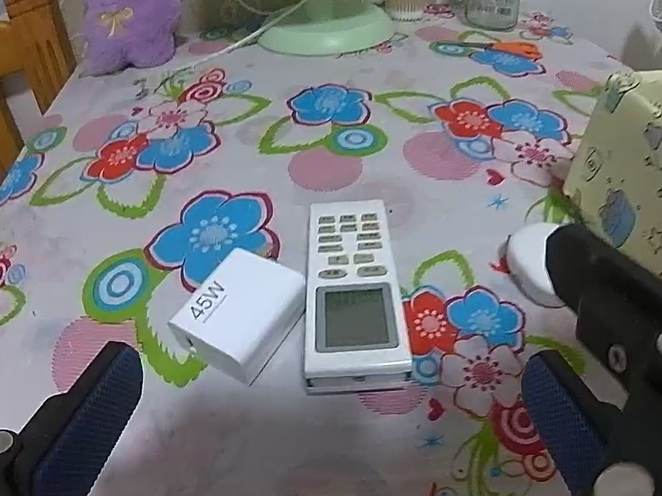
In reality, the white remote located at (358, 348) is 4.3 centimeters wide.
